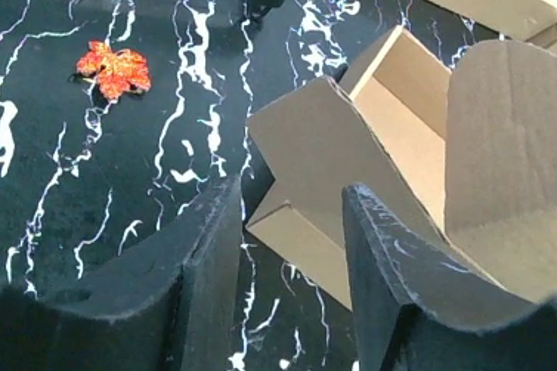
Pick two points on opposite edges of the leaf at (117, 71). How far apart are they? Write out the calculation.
True size ≈ 4.5 cm
Edge pixels: (89, 46), (142, 93)
Size in pixels = √((142 − 89)² + (93 − 46)²) = 71 px
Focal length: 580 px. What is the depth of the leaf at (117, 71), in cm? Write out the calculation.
Distance from the camera = focal length × true size ÷ size in pixels = 580 × 4.5 ÷ 71 = 36.8 cm
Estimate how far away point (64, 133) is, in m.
0.344
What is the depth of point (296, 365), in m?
0.357
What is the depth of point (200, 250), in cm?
9.6
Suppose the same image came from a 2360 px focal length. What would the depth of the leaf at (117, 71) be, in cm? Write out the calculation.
Distance from the camera = focal length × true size ÷ size in pixels = 2360 × 4.5 ÷ 71 = 149.6 cm
